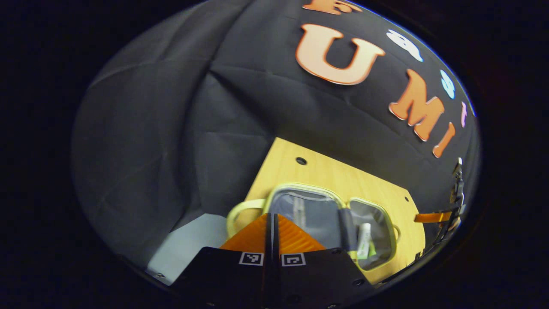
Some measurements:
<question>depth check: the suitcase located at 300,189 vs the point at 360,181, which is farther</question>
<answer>The point at 360,181.</answer>
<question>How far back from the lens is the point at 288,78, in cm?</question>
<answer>47.6 cm.</answer>
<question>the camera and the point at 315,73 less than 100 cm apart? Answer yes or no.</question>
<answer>Yes.</answer>
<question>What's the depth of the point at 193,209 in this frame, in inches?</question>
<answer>32.2 in.</answer>
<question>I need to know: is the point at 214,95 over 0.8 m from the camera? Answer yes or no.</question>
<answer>No.</answer>
